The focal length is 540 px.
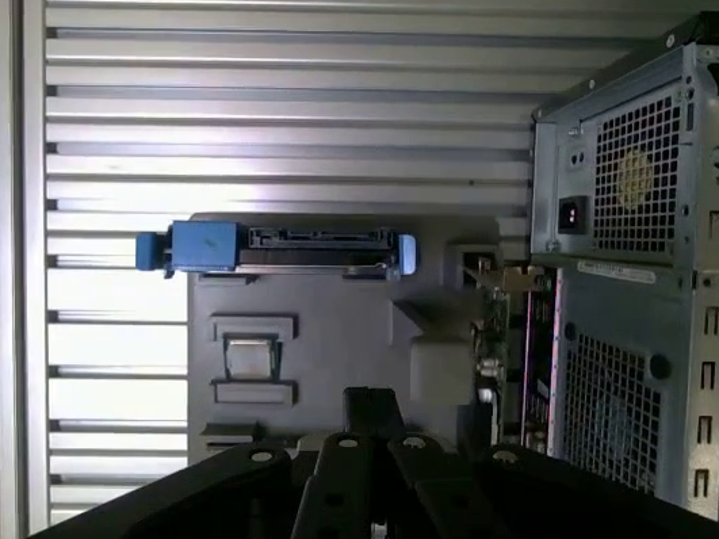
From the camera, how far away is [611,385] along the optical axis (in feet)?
0.90

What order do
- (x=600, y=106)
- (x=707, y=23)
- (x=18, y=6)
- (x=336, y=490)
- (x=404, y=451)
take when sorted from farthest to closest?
(x=18, y=6), (x=600, y=106), (x=707, y=23), (x=404, y=451), (x=336, y=490)

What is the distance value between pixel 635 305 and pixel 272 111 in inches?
10.01

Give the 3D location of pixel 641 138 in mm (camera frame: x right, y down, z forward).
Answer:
(143, -66, 276)

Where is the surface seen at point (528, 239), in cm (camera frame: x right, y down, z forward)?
(12.0, -2.2, 38.5)

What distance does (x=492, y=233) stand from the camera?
0.38 m

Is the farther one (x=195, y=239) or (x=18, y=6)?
(x=18, y=6)

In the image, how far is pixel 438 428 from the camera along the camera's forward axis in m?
0.38

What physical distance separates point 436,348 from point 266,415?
17.9 cm

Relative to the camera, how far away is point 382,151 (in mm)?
375

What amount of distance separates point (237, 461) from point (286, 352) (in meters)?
0.26

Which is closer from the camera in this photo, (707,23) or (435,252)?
(707,23)

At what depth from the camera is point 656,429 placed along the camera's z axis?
24.1 cm

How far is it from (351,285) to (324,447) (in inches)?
10.04

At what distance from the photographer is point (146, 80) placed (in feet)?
1.18

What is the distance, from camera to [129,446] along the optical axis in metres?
0.38

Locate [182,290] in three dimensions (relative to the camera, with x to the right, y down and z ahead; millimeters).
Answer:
(-125, 15, 371)

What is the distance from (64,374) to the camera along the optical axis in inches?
14.58

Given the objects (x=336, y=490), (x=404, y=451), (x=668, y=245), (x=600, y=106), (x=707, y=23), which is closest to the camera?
(x=336, y=490)

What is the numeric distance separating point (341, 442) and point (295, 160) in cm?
27.7

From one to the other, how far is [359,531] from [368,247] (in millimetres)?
148

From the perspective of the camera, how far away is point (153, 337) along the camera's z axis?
37.2 centimetres

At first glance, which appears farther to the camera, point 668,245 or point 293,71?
point 293,71
